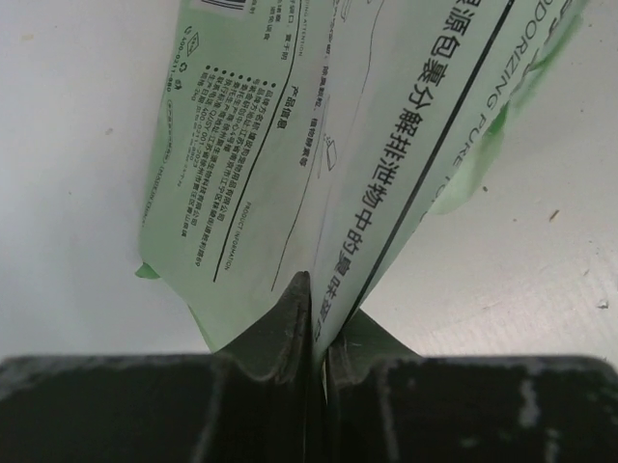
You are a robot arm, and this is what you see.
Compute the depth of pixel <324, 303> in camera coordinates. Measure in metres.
0.098 metres
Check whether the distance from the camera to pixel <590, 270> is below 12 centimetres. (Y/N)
N
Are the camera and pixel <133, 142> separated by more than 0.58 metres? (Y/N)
N
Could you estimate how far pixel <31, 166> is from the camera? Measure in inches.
11.6 inches
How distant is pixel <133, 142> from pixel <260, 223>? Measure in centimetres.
10.0 centimetres
